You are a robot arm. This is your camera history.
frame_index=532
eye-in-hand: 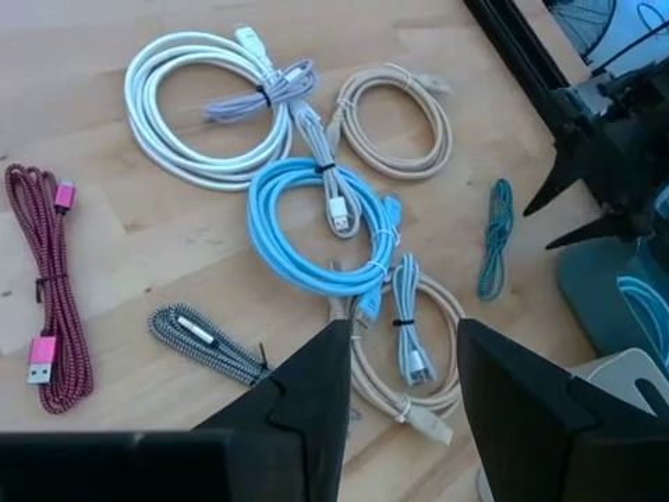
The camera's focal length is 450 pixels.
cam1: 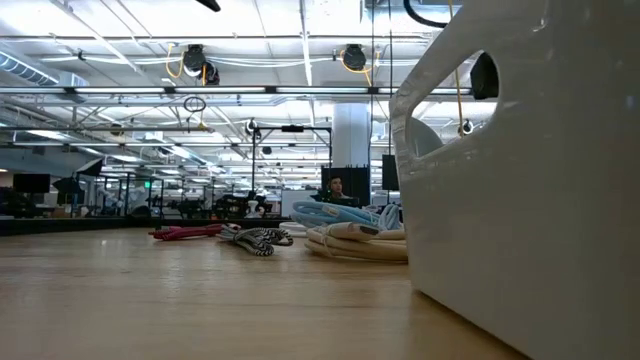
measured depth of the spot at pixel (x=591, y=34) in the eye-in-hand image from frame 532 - 174.2 cm
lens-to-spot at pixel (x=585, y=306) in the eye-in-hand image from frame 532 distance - 47.4 cm
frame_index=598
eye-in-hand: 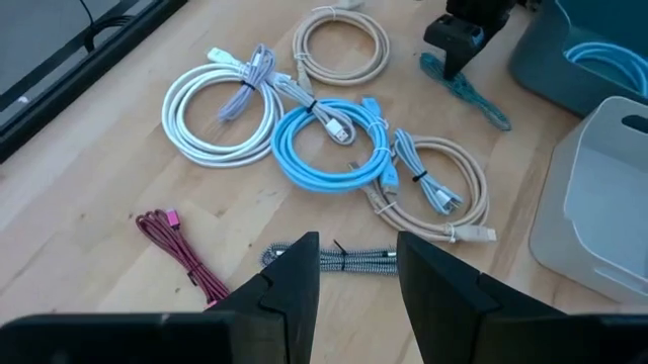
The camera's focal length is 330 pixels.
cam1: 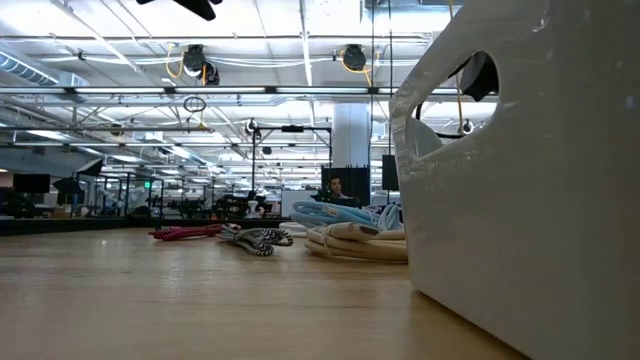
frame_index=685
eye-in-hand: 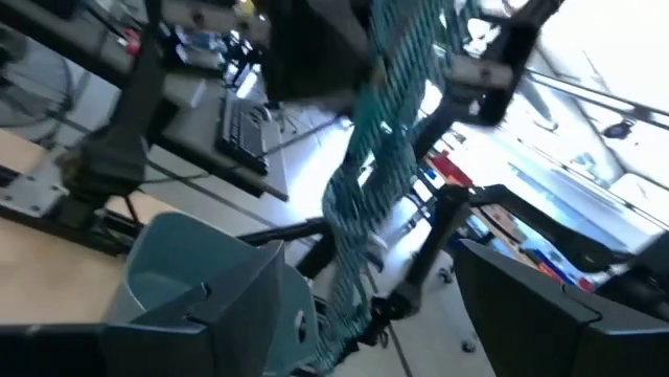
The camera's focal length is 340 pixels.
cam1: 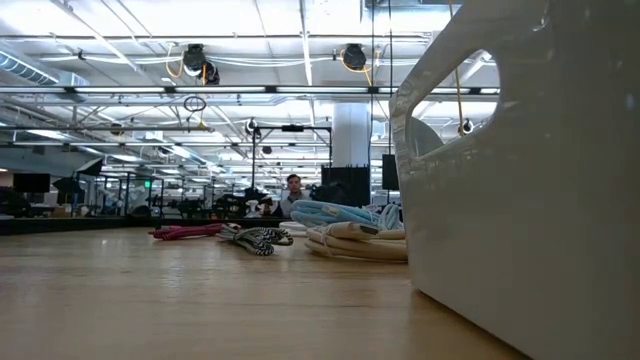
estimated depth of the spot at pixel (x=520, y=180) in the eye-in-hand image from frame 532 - 54.2 cm
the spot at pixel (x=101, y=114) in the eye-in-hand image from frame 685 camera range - 190.2 cm
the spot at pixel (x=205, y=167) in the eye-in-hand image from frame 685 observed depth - 82.7 cm
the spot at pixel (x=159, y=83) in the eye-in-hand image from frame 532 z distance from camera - 40.3 cm
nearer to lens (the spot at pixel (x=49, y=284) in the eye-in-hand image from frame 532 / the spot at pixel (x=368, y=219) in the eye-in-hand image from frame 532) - the spot at pixel (x=49, y=284) in the eye-in-hand image from frame 532
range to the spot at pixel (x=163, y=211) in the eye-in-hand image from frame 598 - 36.3 cm
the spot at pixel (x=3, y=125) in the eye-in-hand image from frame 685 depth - 152.0 cm
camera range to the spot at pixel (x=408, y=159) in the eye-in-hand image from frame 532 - 48.4 cm
